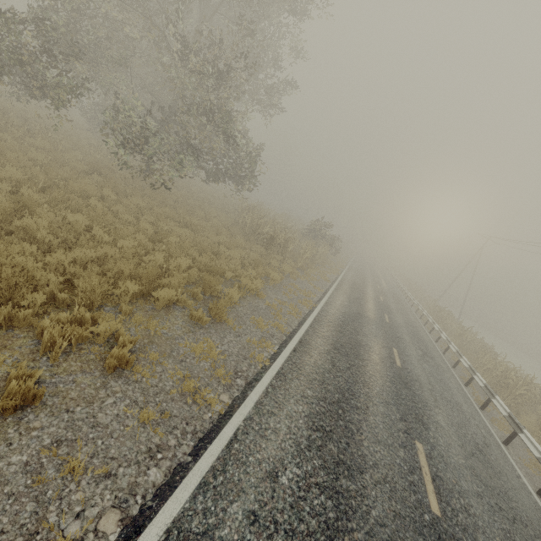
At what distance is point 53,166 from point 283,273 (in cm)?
1117

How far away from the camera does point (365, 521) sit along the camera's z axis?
153 inches

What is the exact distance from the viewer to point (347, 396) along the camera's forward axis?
657 cm

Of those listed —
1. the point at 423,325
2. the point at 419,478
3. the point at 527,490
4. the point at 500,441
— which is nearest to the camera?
the point at 419,478

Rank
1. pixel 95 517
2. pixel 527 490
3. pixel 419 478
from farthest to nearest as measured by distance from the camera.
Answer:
pixel 527 490 → pixel 419 478 → pixel 95 517

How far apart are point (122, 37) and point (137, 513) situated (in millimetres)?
22208

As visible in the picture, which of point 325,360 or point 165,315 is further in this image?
point 325,360

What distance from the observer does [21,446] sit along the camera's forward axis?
9.64ft

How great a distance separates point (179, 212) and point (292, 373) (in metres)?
10.5

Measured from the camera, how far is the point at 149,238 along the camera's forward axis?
968 cm

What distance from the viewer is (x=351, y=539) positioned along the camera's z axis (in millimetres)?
3547

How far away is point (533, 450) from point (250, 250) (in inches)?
539

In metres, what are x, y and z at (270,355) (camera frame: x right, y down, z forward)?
(-0.01, 2.16, 6.88)

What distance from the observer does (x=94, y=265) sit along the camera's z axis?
630 cm

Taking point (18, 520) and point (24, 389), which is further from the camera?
point (24, 389)

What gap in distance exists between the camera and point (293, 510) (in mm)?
3551

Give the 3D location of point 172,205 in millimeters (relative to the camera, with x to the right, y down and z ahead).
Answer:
(-5615, -3687, 15422)

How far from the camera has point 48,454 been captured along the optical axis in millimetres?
2979

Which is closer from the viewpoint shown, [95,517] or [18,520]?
[18,520]

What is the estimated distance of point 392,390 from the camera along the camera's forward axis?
315 inches

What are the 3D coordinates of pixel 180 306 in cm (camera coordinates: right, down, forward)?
(-230, 92, 690)
